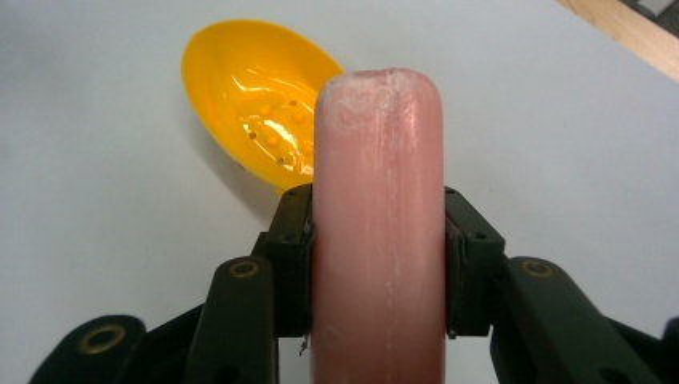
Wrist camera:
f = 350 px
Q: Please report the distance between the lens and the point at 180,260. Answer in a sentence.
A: In this image, the depth of the point at 180,260 is roughly 20.6 cm.
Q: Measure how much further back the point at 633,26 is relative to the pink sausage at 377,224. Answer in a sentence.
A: The camera's distance to the point at 633,26 is greater than its distance to the pink sausage at 377,224 by 19.8 cm.
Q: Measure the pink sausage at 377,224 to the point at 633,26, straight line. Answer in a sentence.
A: A string stretched from the pink sausage at 377,224 to the point at 633,26 would measure 32.9 cm.
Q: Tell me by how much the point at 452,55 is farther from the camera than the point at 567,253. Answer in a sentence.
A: Compared with the point at 567,253, the point at 452,55 is farther from the lens by 4.6 cm.
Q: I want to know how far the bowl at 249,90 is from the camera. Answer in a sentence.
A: From the lens, the bowl at 249,90 is about 20.4 cm away.
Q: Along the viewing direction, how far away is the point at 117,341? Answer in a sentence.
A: The camera is separated from the point at 117,341 by 5.4 cm.
